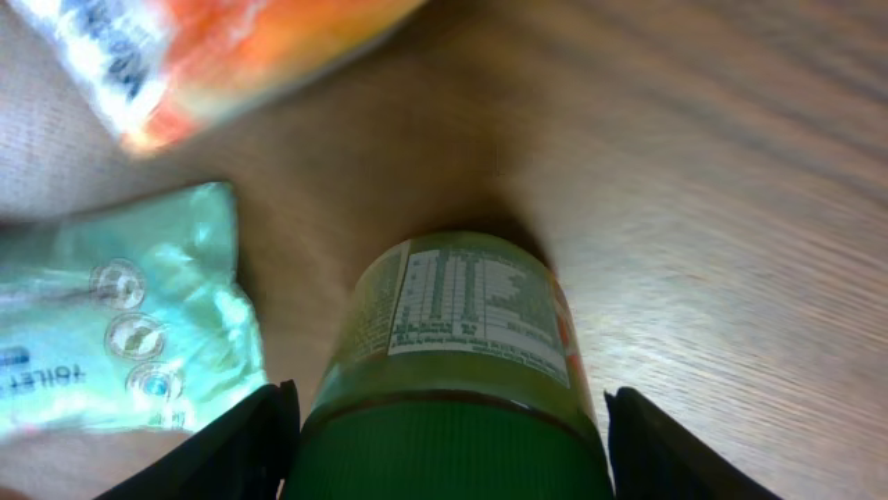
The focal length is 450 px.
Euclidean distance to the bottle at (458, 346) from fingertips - 2 cm.
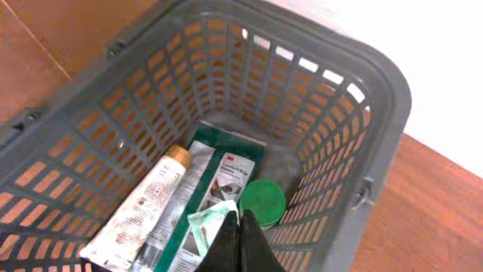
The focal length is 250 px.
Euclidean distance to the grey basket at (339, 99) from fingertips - 27 cm.
